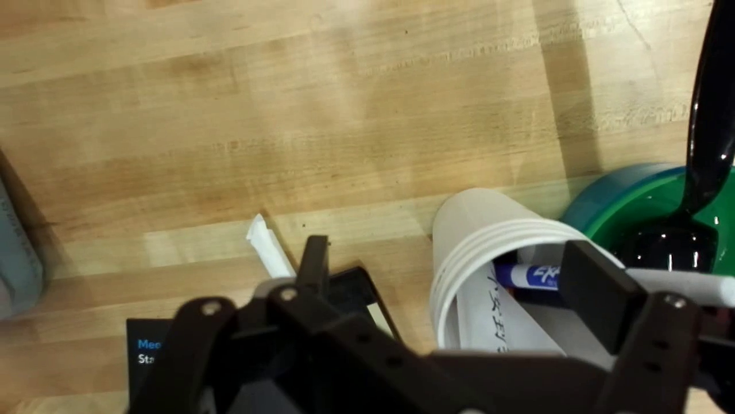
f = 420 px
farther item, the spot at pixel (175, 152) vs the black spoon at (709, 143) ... the spot at pixel (175, 152)
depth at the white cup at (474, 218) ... 20 centimetres
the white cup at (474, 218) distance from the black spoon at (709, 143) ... 10 centimetres
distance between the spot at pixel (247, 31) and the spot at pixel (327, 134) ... 7 centimetres
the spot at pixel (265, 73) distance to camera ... 24 centimetres
